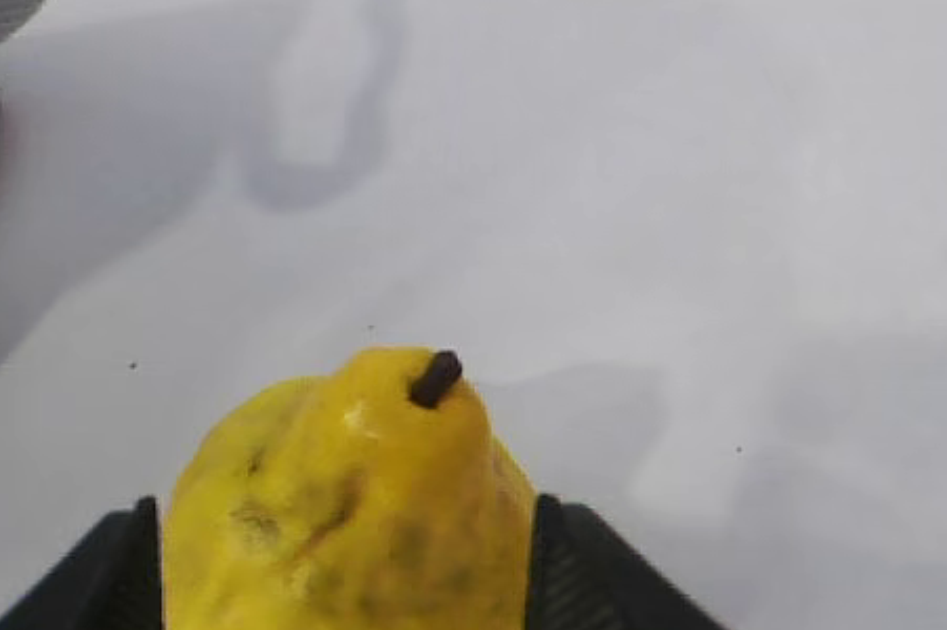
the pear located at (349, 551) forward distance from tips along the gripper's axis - 3 cm
